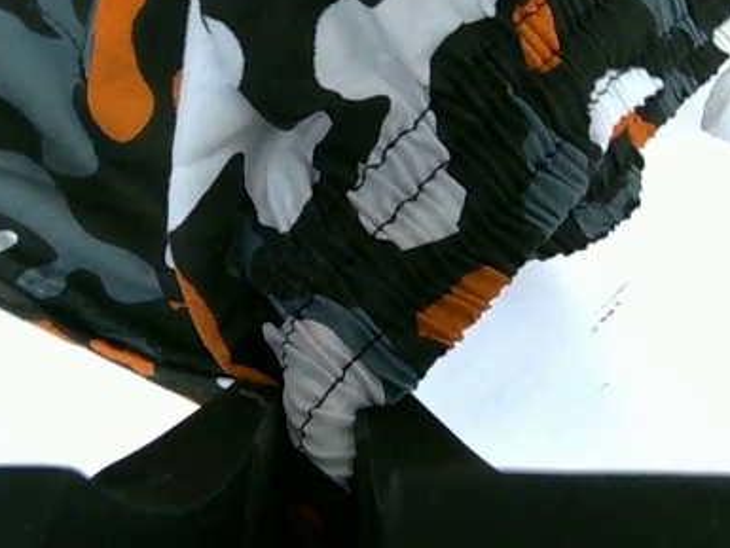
What's the as-the-crow-flies distance from the elastic waistband near column 419, row 198 to the surface at column 704, row 452, in millimeters?
~220 mm

What's the camera depth reading for the elastic waistband near column 419, row 198, in millimeters?
~111 mm

What's the depth to the surface at column 704, row 452, in millimeters?
~280 mm

How far away from the viewer does the surface at column 57, row 264 sit, in millimeters?
~190 mm

Which sits closer to the camera, the surface at column 395, row 188 or the surface at column 91, row 179, in this frame?
The surface at column 395, row 188

Checking: how far is the surface at column 31, row 281 from the surface at column 395, row 188, in millimeters?
~120 mm

Range to the surface at column 31, row 281, in millimeters?
~191 mm

In this picture, how far from the camera is the surface at column 118, row 531, in millimeters?
~39 mm

